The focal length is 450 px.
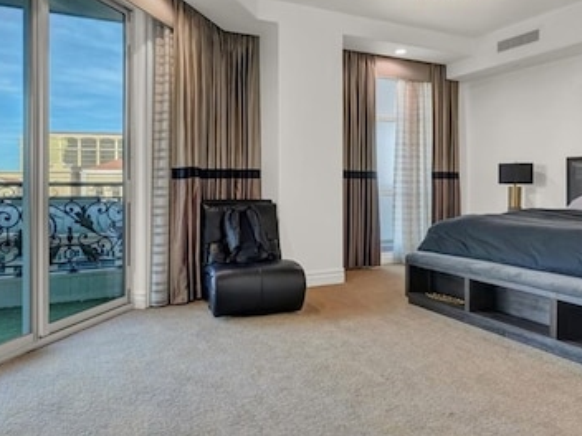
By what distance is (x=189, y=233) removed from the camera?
155 inches

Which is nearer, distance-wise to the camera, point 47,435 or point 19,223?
point 47,435

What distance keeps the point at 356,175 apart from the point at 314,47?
5.34 feet

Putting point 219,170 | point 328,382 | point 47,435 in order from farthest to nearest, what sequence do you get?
point 219,170 → point 328,382 → point 47,435

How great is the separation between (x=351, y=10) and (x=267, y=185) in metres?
2.02

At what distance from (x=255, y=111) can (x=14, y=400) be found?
319 cm

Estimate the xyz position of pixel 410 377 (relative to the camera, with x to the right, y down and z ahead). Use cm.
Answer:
(63, 83, 251)

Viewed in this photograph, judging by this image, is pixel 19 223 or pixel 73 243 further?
pixel 73 243

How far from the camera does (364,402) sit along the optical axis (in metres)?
2.22

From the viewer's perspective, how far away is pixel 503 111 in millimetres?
5834

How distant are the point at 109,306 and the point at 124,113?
1.54 metres

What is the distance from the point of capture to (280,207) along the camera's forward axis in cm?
442

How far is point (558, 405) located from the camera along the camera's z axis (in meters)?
2.24

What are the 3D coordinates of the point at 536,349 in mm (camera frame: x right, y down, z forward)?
(1515, 802, 2976)

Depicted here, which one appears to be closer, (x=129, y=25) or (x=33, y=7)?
(x=33, y=7)

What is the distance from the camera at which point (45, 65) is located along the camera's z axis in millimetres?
2726

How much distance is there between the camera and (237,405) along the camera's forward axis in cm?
216

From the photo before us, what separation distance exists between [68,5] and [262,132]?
6.85ft

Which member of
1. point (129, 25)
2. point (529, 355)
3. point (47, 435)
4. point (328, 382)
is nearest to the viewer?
point (47, 435)

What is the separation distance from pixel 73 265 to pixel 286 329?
161 centimetres

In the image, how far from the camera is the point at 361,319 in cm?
352

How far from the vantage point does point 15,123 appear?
105 inches

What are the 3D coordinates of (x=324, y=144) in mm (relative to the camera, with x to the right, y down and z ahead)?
(333, -766, 4603)
